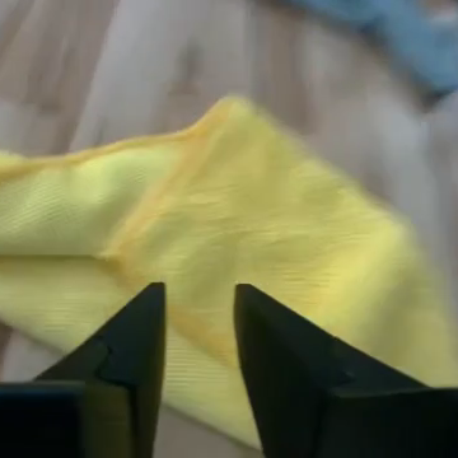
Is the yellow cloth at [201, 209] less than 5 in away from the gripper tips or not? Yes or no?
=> yes
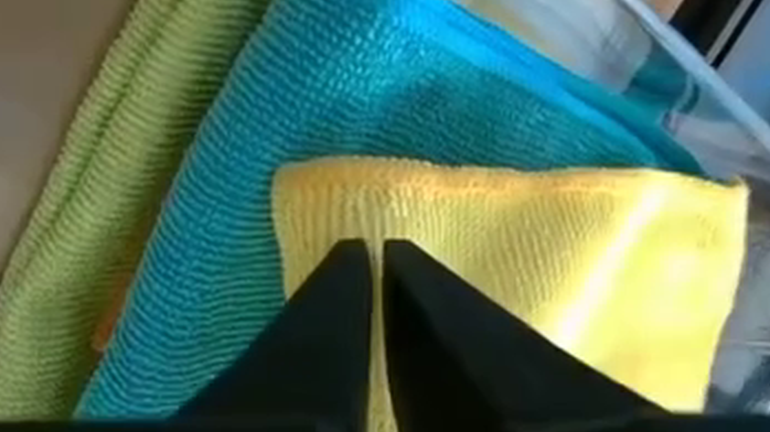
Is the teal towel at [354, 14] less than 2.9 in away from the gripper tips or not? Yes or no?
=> yes
